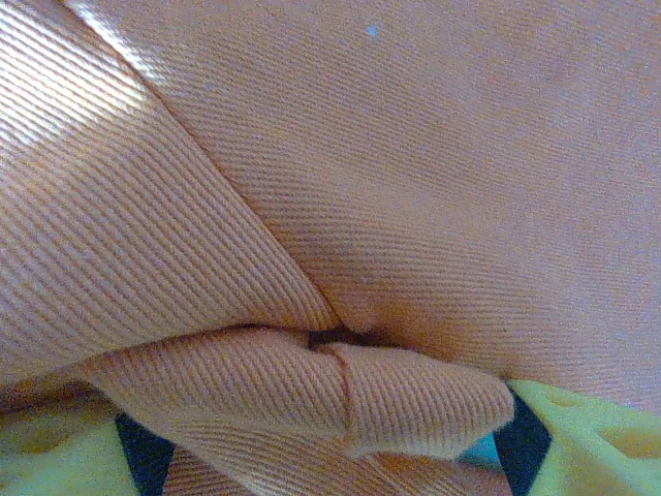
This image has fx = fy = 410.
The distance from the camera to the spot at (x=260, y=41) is 8.9 centimeters.
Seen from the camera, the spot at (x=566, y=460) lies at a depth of 7.0 centimeters.
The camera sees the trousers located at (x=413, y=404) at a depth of 7.6 centimeters.
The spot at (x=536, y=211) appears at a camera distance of 12.7 centimeters.
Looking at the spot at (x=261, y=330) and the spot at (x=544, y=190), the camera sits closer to the spot at (x=261, y=330).
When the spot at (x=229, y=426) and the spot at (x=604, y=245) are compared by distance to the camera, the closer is the spot at (x=229, y=426).
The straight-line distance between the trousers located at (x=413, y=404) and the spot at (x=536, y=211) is 8.2 centimeters.
